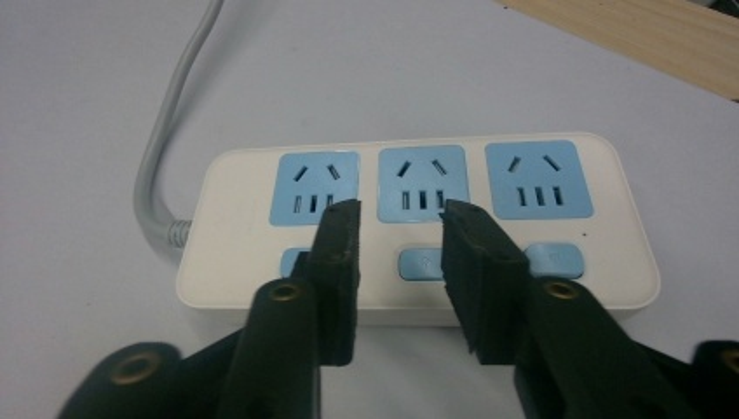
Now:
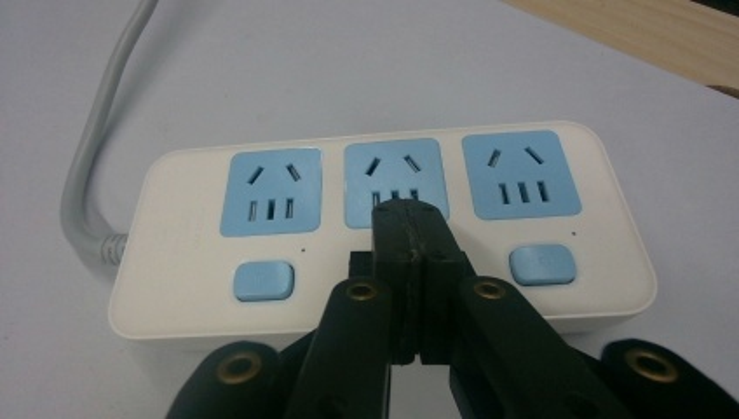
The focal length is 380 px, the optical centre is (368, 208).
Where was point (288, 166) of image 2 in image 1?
[329, 167]
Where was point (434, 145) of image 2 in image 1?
[460, 152]
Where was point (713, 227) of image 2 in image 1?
[729, 236]
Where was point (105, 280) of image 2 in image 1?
[169, 259]
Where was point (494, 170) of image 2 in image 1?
[513, 175]
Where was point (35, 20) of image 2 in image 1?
[112, 33]
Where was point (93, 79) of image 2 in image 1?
[158, 85]
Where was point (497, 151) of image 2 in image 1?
[517, 158]
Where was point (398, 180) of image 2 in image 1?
[426, 182]
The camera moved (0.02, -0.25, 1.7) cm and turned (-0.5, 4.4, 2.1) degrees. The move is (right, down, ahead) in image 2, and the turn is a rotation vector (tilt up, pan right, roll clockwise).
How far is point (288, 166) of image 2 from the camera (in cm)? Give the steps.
In image 1: (329, 167)
Lens distortion: small
Corrected for the turn = (329, 167) rotated by (0.5, -4.4, -2.1) degrees = (298, 165)
Shift in x = 298 - 288 = 10 px
Pixels from centre = 298 - 368 = -70 px
Depth = (focal length · move right - pixels from centre · move ahead) / shift = (380 · 0.02 - (-70) · 1.7) / 10 = (7.6 - (-119)) / 10 = 126.6 / 10 = 12.7 cm
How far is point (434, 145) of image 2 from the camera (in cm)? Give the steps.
In image 1: (460, 152)
Lens distortion: small
Corrected for the turn = (460, 152) rotated by (0.5, -4.4, -2.1) degrees = (428, 147)
Shift in x = 428 - 434 = -6 px, too small to triangulate
Depth by eye ≈ 13.4 cm
